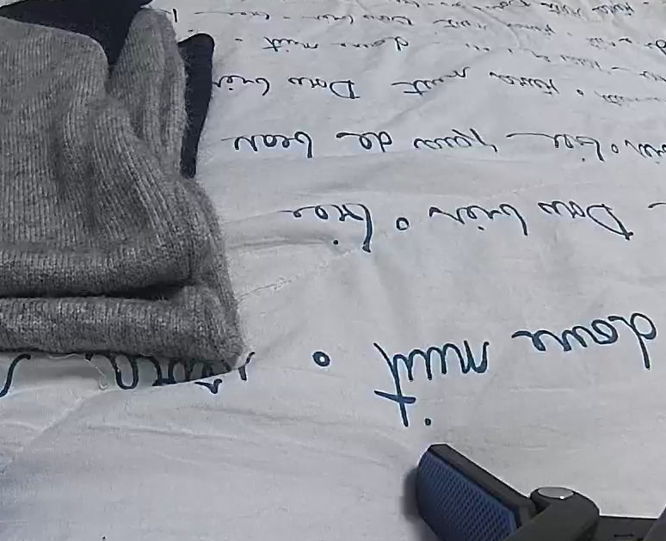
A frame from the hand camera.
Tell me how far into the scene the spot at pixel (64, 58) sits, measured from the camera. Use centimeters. 23
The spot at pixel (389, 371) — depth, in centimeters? 17
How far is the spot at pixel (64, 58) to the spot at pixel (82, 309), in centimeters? 13
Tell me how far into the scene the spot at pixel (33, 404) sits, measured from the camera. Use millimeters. 143
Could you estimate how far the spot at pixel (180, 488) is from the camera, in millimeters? 134
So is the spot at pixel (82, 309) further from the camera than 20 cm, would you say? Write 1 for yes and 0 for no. 0
